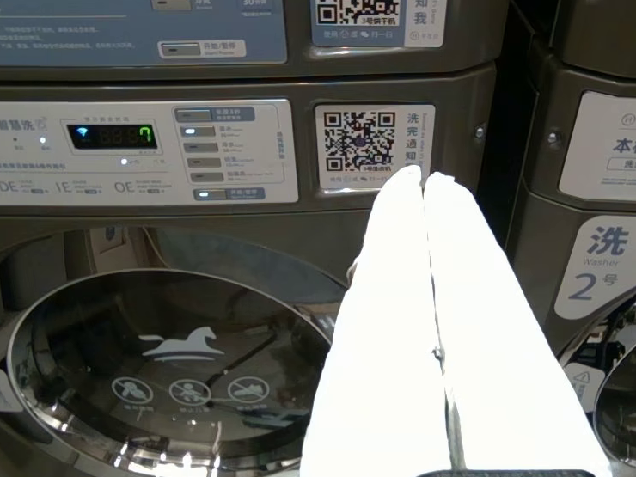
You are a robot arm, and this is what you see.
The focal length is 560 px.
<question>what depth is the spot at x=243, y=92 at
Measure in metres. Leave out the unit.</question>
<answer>0.454</answer>
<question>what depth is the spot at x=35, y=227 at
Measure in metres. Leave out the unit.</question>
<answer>0.561</answer>
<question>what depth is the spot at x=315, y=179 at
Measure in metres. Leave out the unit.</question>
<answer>0.512</answer>
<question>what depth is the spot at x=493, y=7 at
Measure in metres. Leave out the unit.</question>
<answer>0.421</answer>
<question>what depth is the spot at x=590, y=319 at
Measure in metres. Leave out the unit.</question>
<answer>0.614</answer>
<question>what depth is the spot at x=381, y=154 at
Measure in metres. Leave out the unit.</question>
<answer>0.497</answer>
